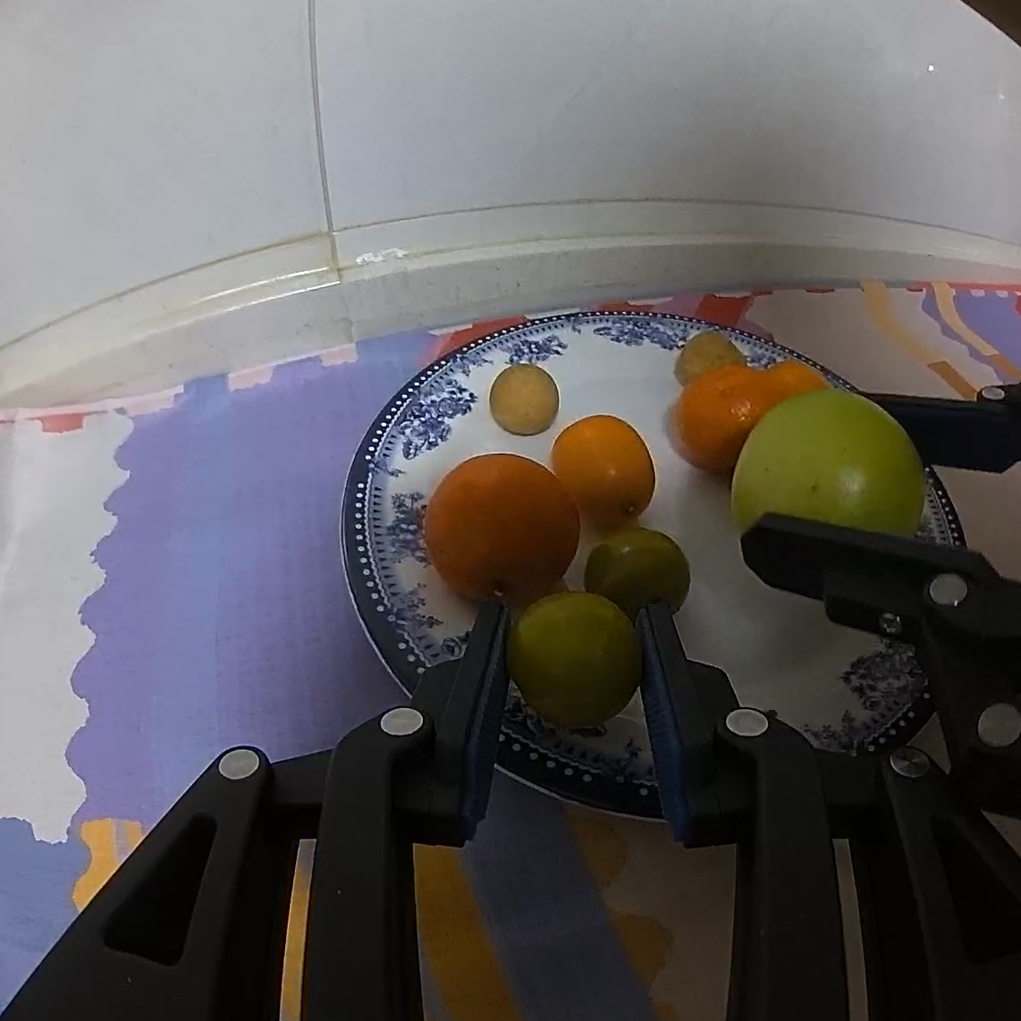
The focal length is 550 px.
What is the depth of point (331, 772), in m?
0.06
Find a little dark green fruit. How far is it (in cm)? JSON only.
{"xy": [636, 569], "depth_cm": 14.0}
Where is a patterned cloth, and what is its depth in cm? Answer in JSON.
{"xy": [184, 601], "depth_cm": 14.6}
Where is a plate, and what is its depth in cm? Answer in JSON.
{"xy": [855, 690], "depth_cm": 13.0}
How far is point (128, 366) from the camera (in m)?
0.19
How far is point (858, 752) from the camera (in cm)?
11.4
